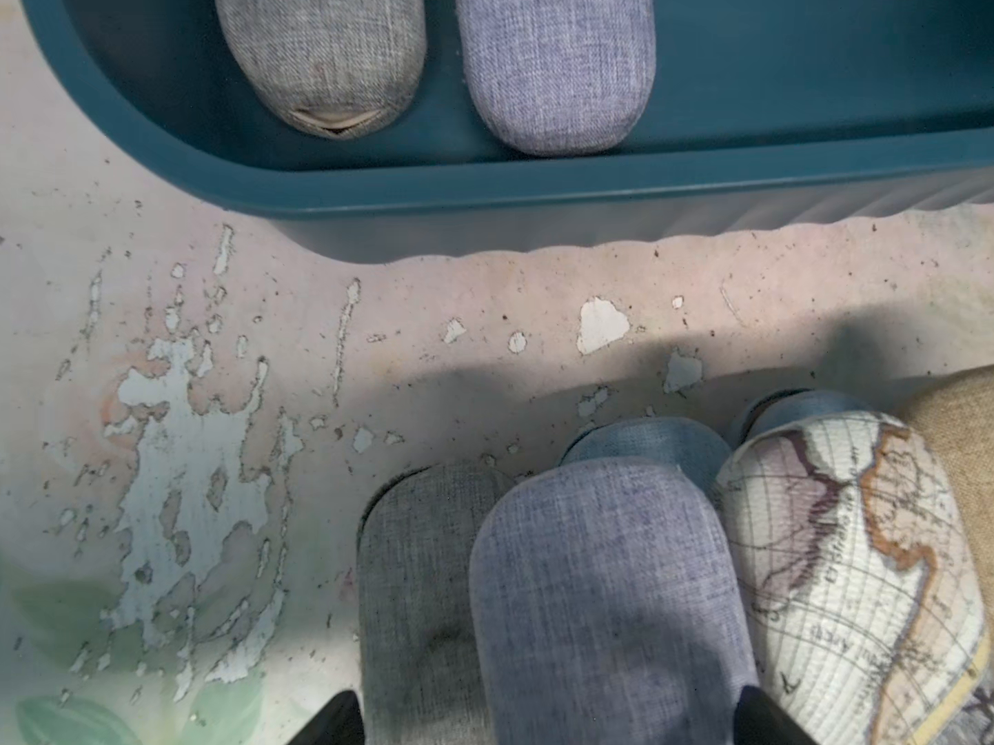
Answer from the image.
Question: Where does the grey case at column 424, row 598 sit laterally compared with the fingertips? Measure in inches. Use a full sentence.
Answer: To line the gripper up with the grey case at column 424, row 598, it needs to move 1.4 inches to the left.

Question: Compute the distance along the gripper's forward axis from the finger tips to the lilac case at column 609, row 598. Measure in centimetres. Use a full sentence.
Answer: In the pointing direction, the distance still to close between the jaws and the lilac case at column 609, row 598 is 0.7 centimetres.

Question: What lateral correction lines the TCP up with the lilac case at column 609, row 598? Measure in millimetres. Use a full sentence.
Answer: The side offset from the fingertips to the lilac case at column 609, row 598 works out to 12 millimetres to the right.

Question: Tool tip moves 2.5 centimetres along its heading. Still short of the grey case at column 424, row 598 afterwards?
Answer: yes

